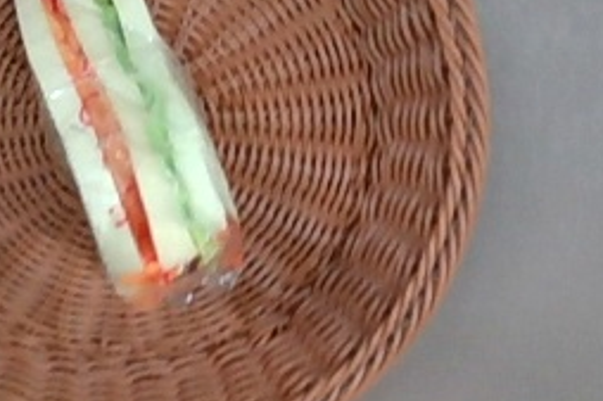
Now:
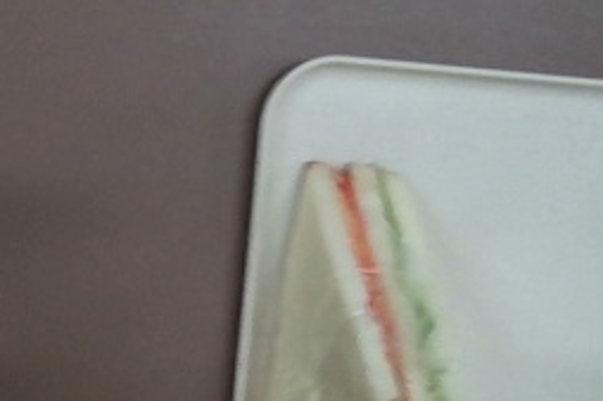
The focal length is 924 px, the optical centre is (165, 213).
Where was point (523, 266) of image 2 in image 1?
out of view
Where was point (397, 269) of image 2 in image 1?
out of view
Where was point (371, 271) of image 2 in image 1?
out of view
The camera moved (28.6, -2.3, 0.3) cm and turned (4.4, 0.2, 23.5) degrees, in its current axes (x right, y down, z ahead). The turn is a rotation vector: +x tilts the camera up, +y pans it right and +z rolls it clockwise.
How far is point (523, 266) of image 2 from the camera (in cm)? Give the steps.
In image 1: out of view, so can't triangulate
Depth by eye ≈ 45.0 cm
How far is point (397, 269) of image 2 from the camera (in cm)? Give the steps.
In image 1: out of view, so can't triangulate
Depth by eye ≈ 41.2 cm
